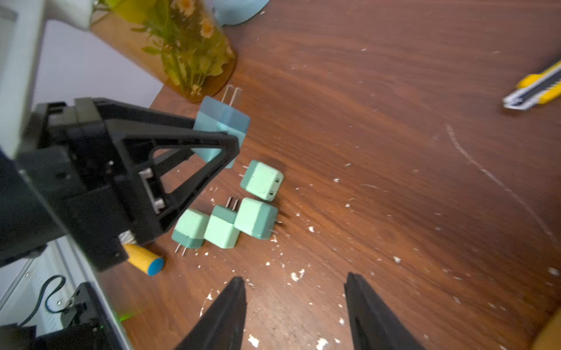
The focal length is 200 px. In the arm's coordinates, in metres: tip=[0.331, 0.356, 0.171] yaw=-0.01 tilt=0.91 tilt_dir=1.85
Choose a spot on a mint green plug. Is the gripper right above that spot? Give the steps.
Mint green plug: at (261, 180)
Spot straight below the gripper: (334, 274)
Gap right in the picture ≈ -0.087 m
Gap up in the picture ≈ 0.110 m
Picture right, in the arm's axes = (cos(yaw), sin(yaw)) = (cos(-0.01), sin(-0.01)) = (1.000, -0.010)
Picture up, in the arm's axes = (-sin(yaw), cos(yaw)) = (0.010, 1.000)
Move = gap right × picture right + gap up × picture up = -0.087 × (1.000, -0.010) + 0.110 × (0.010, 1.000) = (-0.086, 0.111) m
Target = tip + move = (0.331, 0.356) + (-0.086, 0.111) = (0.245, 0.467) m
Distance to move = √((-0.086)² + 0.111²) = 0.140 m
Lined up (within 0.02 m)? 0.140 ≥ 0.02, so no
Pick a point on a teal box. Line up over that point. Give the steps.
Teal box: at (219, 117)
Spot straight below the gripper: (334, 274)
Gap right in the picture ≈ -0.063 m
Gap up in the picture ≈ 0.113 m
Picture right, in the arm's axes = (cos(yaw), sin(yaw)) = (cos(-0.01), sin(-0.01)) = (1.000, -0.010)
Picture up, in the arm's axes = (-sin(yaw), cos(yaw)) = (0.010, 1.000)
Move = gap right × picture right + gap up × picture up = -0.063 × (1.000, -0.010) + 0.113 × (0.010, 1.000) = (-0.062, 0.114) m
Target = tip + move = (0.331, 0.356) + (-0.062, 0.114) = (0.269, 0.470) m
Distance to move = √((-0.062)² + 0.114²) = 0.130 m
Already lined up (within 0.02 m)? 0.130 ≥ 0.02, so no
